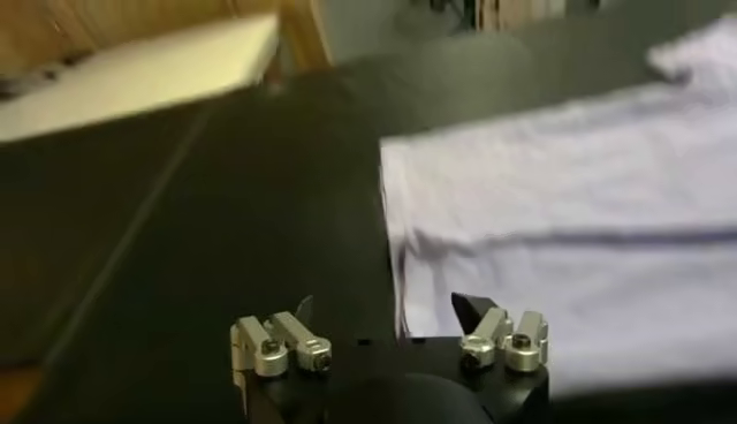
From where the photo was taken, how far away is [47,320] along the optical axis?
14.20 inches

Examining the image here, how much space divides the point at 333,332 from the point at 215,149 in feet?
1.123

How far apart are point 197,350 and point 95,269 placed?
0.608 feet

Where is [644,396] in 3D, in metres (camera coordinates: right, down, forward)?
(0.162, 0.108, 0.220)

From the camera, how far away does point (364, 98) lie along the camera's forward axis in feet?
1.756

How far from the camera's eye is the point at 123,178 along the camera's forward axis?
516 millimetres

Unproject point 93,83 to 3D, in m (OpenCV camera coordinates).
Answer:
(-0.618, -0.290, 0.842)

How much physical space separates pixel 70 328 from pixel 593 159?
51.9 centimetres

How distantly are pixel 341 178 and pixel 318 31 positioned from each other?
842 millimetres

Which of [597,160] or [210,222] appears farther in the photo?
[210,222]

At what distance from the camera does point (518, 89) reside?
47.7 centimetres

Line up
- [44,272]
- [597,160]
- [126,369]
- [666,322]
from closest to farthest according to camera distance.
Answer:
[666,322], [126,369], [597,160], [44,272]

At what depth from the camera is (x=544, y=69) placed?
49.9 cm

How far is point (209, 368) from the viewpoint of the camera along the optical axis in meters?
0.293

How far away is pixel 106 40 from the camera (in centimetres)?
111.7

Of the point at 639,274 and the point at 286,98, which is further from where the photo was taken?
the point at 286,98

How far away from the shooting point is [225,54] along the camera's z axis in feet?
2.645

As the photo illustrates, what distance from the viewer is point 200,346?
1.007 ft

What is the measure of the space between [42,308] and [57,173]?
28.2 cm

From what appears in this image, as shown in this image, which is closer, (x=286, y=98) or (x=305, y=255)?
(x=305, y=255)

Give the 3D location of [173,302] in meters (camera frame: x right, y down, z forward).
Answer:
(-0.179, 0.082, 0.345)

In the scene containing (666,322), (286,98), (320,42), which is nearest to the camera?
(666,322)

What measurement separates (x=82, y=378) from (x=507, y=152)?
0.438 m
